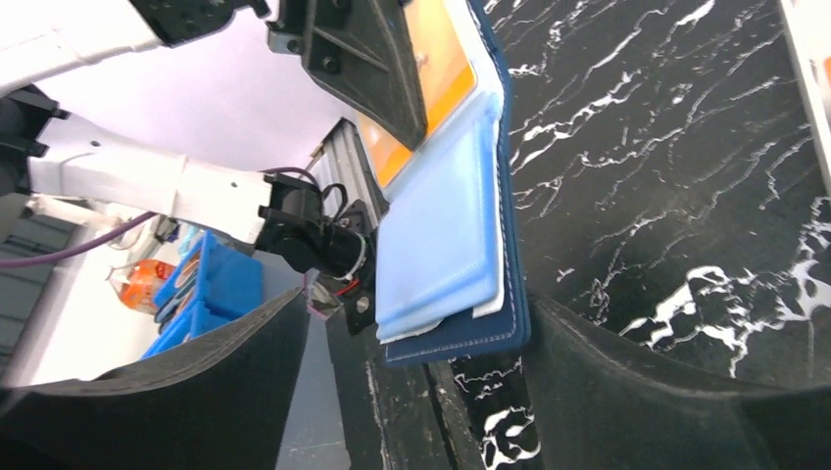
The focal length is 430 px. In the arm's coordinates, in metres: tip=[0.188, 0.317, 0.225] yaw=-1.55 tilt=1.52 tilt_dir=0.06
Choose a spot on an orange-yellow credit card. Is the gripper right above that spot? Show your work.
Orange-yellow credit card: pixel (445, 70)
Going straight down, the gripper lands at: (410, 297)
Error right in the picture ~ 0.041 m
Error up in the picture ~ 0.074 m
Picture right, in the arm's axes = (cos(yaw), sin(yaw)) = (cos(-1.55), sin(-1.55)) = (0.021, -1.000)
Picture up, in the arm's axes = (-sin(yaw), cos(yaw)) = (1.000, 0.021)
Move = error right * picture right + error up * picture up = 0.041 * (0.021, -1.000) + 0.074 * (1.000, 0.021) = (0.075, -0.039) m
Goal = tip + move = (0.188, 0.317) + (0.075, -0.039) = (0.263, 0.278) m
Length of the move = sqrt(0.075**2 + (-0.039)**2) = 0.085 m
Lined up (within 0.02 m)? 0.085 >= 0.02, so no
